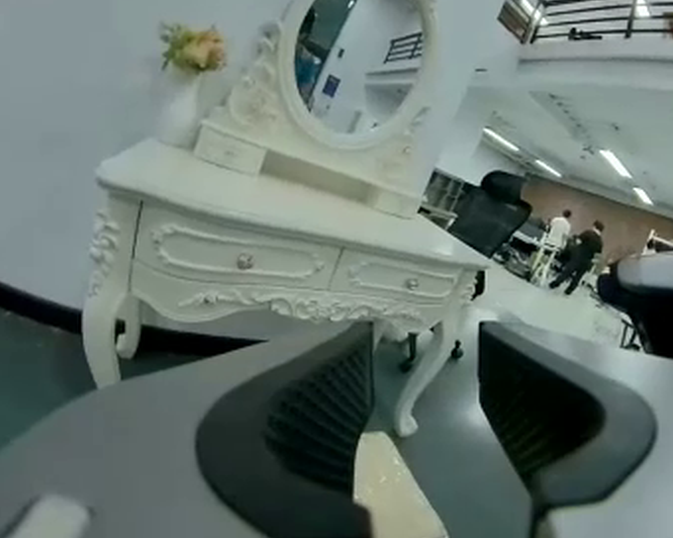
depth from camera for pixel <404, 60>
(A) 0.2 metres
(B) 1.5 metres
(C) 0.5 metres
(D) 0.8 metres

D

the depth at the small yellow flowers located at <194, 50>?
(A) 0.3 metres
(B) 0.6 metres

B

Can you tell how far pixel <578, 121> is from the camera?
(A) 3.0 metres
(B) 1.8 metres
(C) 1.1 metres
(D) 5.0 metres

A

